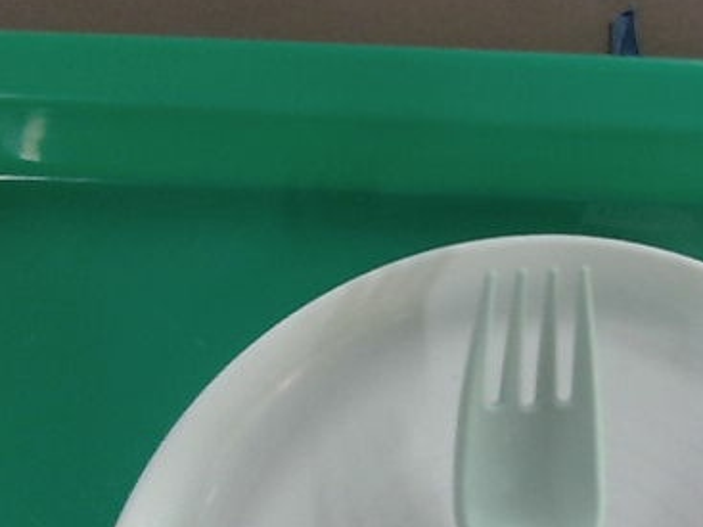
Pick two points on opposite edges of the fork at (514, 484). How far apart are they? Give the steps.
Real span ~ 2.9 cm
Endpoints: (454, 486), (599, 482)
Apparent span = sqrt((599 - 454)**2 + (486 - 482)**2) = 145 px
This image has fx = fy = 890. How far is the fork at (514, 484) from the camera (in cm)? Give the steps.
Depth = focal length * real span / apparent span = 890 * 2.9 / 145 = 17.8 cm
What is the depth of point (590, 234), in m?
0.206
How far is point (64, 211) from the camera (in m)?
0.201
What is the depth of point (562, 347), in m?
0.185
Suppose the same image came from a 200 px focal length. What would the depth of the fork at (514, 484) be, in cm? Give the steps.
Depth = focal length * real span / apparent span = 200 * 2.9 / 145 = 4.0 cm
